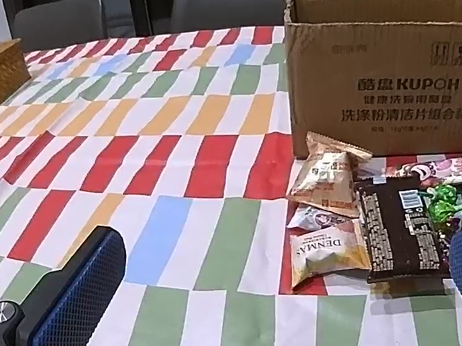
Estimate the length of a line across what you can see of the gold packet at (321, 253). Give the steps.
Real span ≈ 5.7 cm
Endpoints: (291, 261), (364, 243)
Span in pixels = √((364 - 291)² + (261 - 243)²) = 75 px
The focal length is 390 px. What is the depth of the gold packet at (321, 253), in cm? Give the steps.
Depth = focal length · real span / span in pixels = 390 · 5.7 / 75 = 29.6 cm
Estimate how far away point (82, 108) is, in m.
0.579
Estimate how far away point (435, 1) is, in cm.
46.1
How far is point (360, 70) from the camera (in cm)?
36.4
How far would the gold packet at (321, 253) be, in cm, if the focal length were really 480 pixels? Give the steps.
Depth = focal length · real span / span in pixels = 480 · 5.7 / 75 = 36.5 cm
